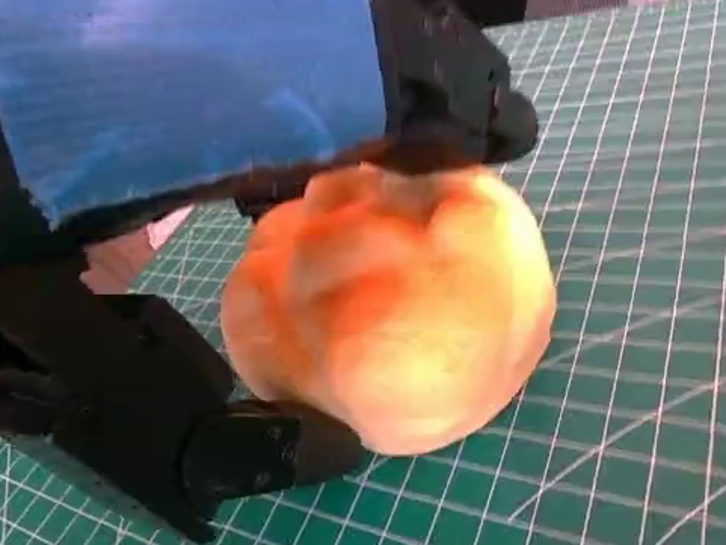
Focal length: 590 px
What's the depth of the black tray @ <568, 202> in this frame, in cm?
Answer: I can't tell, because I don't see any black tray.
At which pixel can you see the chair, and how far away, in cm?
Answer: I can't see the chair here.
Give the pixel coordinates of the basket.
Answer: I don't see any basket in this image.
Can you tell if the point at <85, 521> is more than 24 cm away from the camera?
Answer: Nope.
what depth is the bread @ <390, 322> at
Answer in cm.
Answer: Approx. 11.5 cm.
